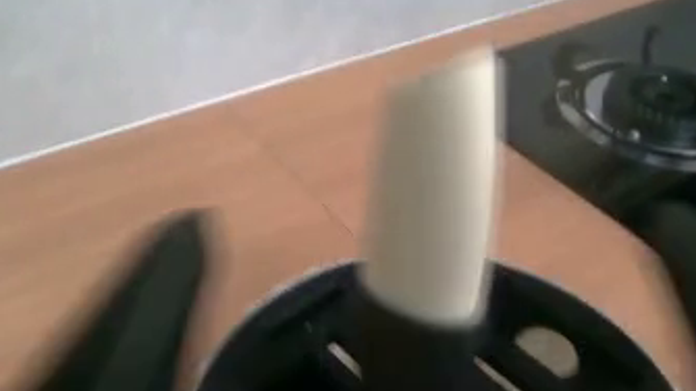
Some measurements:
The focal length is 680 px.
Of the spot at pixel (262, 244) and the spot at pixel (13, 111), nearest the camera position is the spot at pixel (262, 244).
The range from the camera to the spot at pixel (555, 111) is 69 cm.
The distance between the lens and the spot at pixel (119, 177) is 60 cm.
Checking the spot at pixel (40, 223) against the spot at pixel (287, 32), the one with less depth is the spot at pixel (40, 223).
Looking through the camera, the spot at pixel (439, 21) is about 83 cm away.
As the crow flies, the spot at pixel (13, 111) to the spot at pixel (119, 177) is 11 cm.
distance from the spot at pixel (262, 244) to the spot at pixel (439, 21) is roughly 42 cm
